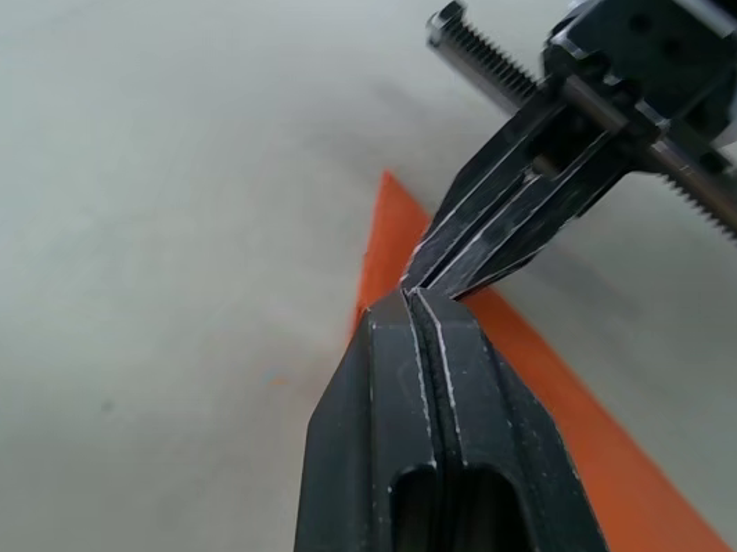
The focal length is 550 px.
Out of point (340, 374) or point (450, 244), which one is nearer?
point (340, 374)

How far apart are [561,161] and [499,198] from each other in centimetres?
2.2

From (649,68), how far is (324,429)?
0.12 m

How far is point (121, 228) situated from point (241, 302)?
47 mm

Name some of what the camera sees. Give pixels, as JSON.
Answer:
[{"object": "paper", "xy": [388, 242]}]

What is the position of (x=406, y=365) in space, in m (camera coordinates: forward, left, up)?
(0.068, -0.005, -0.011)

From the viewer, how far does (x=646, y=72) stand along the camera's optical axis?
13.1 cm

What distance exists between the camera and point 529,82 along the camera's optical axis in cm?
16.2

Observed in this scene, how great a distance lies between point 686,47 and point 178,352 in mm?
152

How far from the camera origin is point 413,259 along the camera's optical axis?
0.14 meters

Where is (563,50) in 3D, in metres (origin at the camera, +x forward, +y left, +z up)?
(0.130, -0.047, 0.054)

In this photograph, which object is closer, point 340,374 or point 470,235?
point 340,374

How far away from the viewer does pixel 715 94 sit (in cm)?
13.9

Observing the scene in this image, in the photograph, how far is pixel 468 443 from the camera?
6.1 centimetres

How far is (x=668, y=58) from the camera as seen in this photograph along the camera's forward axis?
13.1cm

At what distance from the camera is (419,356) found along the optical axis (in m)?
0.07

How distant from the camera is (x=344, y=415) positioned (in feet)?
0.22
